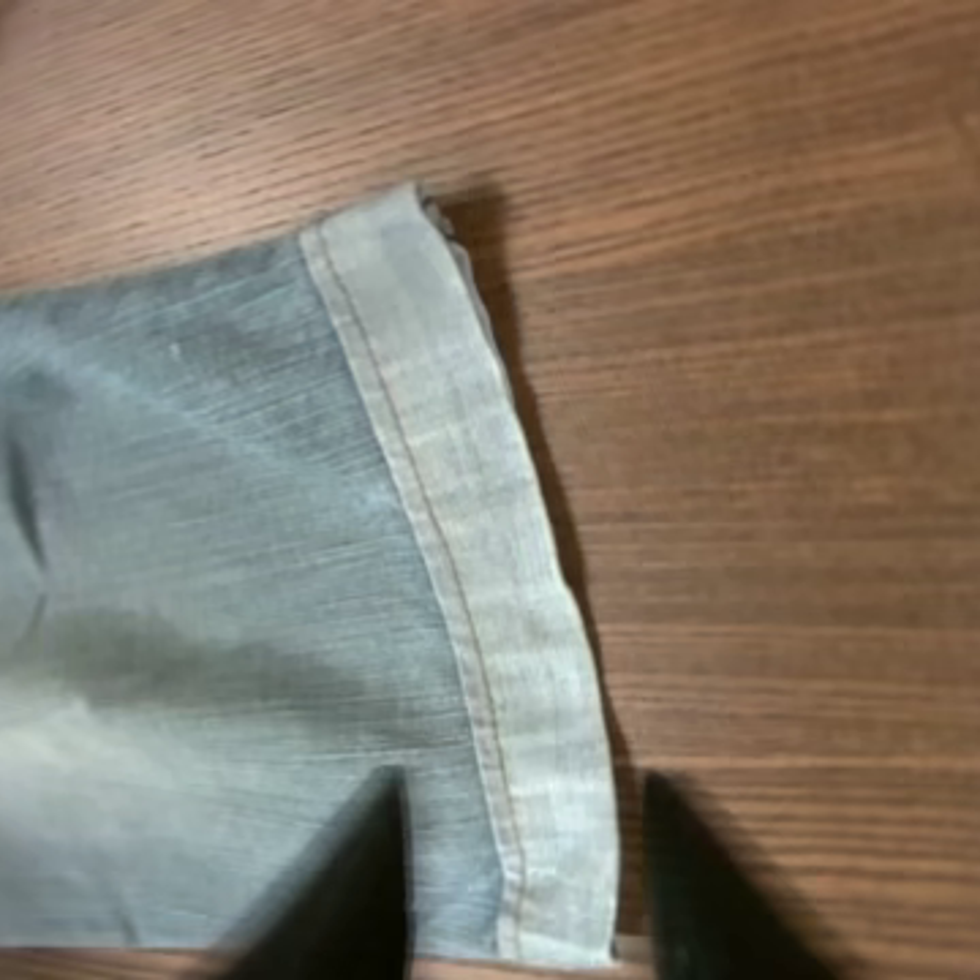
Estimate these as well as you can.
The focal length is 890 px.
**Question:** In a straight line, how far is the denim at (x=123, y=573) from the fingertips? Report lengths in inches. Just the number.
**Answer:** 8.4

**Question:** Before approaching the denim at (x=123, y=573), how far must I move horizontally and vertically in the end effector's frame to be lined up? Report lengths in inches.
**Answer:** left: 5.1; down: 2.5

